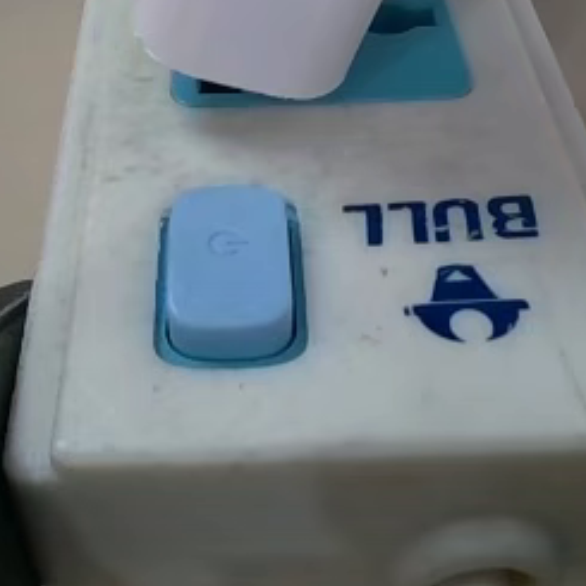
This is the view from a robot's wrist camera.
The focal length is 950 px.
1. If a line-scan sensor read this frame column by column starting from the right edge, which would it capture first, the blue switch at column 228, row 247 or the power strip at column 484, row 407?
the power strip
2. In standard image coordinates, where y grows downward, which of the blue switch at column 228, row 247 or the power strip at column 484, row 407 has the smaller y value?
the blue switch
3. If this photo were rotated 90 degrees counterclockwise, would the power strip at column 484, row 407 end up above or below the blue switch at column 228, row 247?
above
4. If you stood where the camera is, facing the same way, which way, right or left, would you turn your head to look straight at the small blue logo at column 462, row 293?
right
